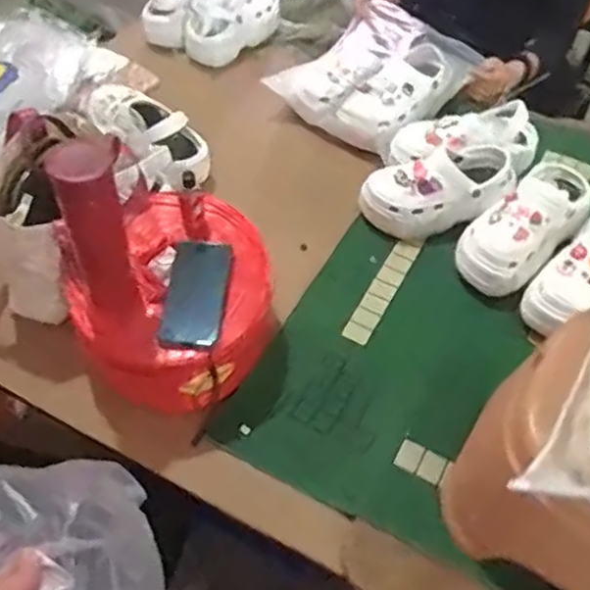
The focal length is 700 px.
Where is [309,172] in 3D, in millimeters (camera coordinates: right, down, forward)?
(24, -209, 1195)

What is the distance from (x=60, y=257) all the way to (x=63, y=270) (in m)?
0.03

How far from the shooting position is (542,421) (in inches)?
28.40

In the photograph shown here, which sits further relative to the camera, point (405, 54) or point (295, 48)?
point (295, 48)

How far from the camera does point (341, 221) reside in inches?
46.08

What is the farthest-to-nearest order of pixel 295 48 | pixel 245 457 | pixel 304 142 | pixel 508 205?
pixel 295 48 → pixel 304 142 → pixel 508 205 → pixel 245 457

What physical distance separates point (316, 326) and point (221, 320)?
0.21m

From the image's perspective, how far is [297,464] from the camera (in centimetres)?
91.4

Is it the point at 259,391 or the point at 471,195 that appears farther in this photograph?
the point at 471,195

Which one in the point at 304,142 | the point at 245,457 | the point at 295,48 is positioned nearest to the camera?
the point at 245,457

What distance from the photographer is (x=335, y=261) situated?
113.4cm

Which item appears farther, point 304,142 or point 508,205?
point 304,142

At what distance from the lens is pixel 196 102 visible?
1420 millimetres

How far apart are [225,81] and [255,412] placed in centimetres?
78.5

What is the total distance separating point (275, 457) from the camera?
0.92 meters

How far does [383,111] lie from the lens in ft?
4.08

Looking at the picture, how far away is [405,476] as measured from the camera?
89.7cm

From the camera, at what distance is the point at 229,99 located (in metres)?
1.46

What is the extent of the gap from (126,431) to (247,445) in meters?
0.17

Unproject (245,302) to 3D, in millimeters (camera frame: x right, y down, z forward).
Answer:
(-64, 10, 908)

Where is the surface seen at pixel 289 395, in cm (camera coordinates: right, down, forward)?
(-0.7, 14.0, 97.3)

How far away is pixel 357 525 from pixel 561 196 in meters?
0.59

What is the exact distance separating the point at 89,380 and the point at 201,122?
639 millimetres
